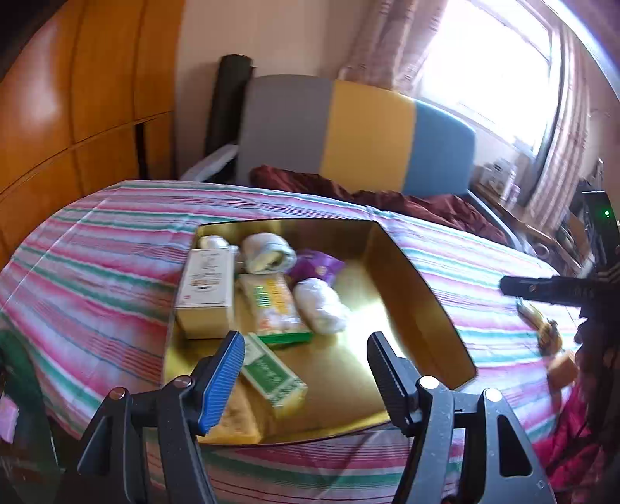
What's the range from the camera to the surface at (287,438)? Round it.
The distance between the lens and the surface at (287,438) is 17 cm.
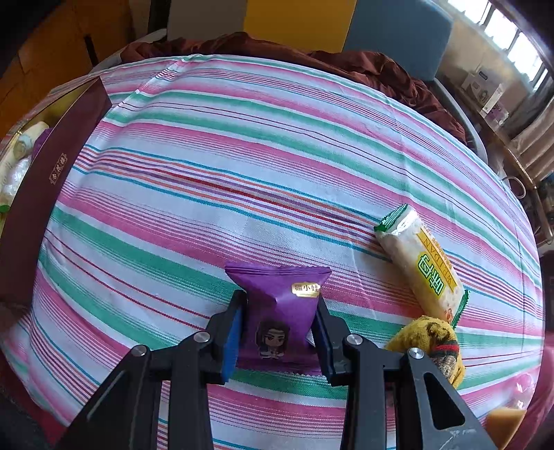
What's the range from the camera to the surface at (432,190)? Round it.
The distance between the lens and the surface at (432,190) is 18 cm.
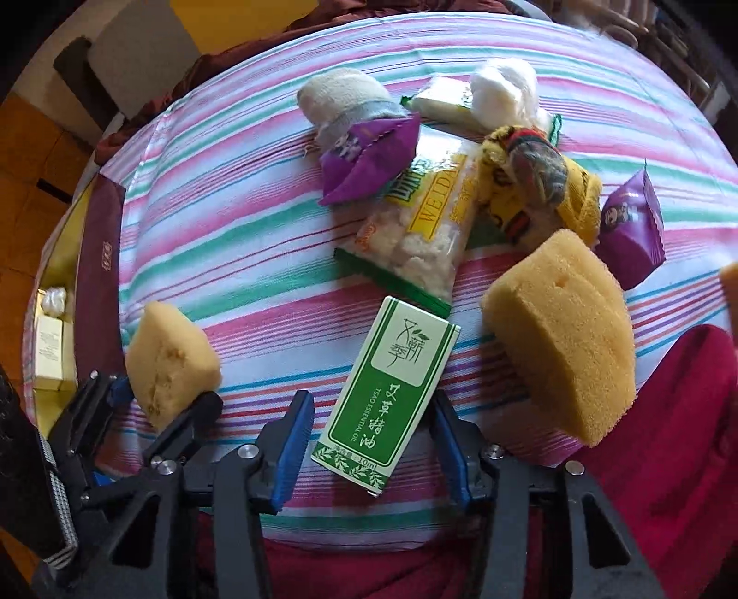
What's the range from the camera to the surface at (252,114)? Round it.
The distance between the lens and the surface at (252,114) is 20 cm.
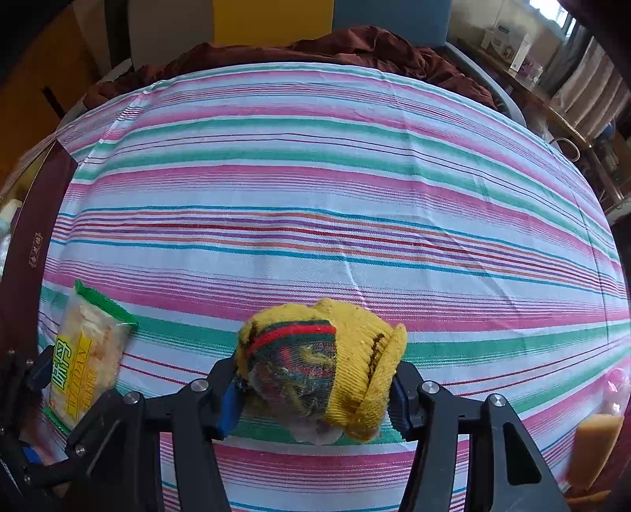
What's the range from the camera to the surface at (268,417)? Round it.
The distance between the lens and the surface at (268,417) is 10 cm.
